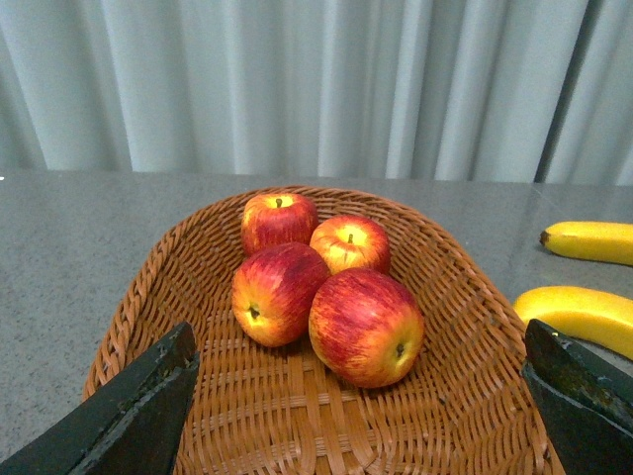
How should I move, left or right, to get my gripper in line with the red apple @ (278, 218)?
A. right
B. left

B

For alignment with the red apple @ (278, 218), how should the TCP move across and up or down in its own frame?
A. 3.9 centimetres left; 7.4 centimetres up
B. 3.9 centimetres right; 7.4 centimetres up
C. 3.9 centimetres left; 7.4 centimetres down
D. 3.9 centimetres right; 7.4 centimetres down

C

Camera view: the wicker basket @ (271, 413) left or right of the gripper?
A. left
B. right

A

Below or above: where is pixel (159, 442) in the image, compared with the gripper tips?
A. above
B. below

B

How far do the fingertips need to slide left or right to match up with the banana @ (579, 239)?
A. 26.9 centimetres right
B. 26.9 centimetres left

A

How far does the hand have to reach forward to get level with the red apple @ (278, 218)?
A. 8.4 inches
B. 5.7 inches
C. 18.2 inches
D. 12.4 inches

A

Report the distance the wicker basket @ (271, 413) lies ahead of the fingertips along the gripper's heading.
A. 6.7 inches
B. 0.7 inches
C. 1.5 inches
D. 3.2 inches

D

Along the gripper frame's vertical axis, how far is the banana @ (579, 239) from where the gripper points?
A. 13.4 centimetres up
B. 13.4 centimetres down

B

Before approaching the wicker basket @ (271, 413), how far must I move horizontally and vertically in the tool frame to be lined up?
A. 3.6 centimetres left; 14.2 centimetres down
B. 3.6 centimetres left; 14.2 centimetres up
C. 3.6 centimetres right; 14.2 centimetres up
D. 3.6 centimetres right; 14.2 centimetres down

A

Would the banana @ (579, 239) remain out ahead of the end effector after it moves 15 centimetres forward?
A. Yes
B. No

A

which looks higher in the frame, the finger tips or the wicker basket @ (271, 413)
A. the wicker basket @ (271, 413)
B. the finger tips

B

